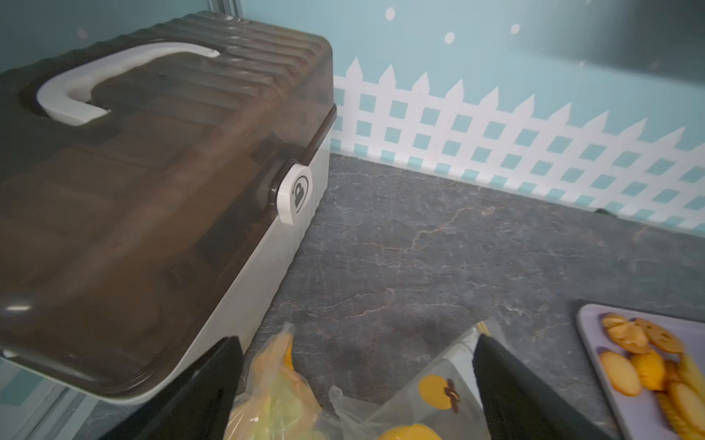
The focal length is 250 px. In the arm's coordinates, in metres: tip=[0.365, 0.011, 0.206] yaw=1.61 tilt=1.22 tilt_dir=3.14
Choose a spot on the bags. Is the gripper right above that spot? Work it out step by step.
Bags: pixel (274, 388)
Spot straight below the gripper: (333, 416)
Offset right in the image ≈ -0.051 m
Offset up in the image ≈ 0.011 m
Image right, in the arm's axes = (cos(yaw), sin(yaw)) = (cos(1.61), sin(1.61)) = (-0.039, 0.999)
Image up, in the arm's axes = (-sin(yaw), cos(yaw)) = (-0.999, -0.039)
Move = offset right × image right + offset up × image up = -0.051 × (-0.039, 0.999) + 0.011 × (-0.999, -0.039) = (-0.009, -0.051) m
Target = tip + move = (0.365, 0.011) + (-0.009, -0.051) = (0.356, -0.040) m
Length of the move = √((-0.009)² + (-0.051)²) = 0.052 m
Lined up (within 0.02 m)? 0.052 ≥ 0.02, so no
